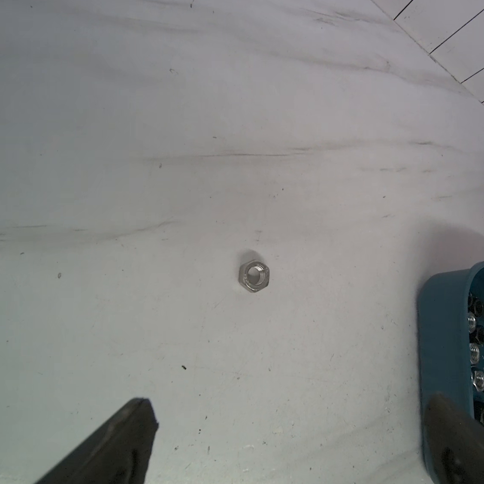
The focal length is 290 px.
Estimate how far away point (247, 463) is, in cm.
22.9
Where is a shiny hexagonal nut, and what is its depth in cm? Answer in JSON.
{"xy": [253, 276], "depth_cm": 24.9}
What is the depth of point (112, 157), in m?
0.21
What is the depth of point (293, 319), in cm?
26.3
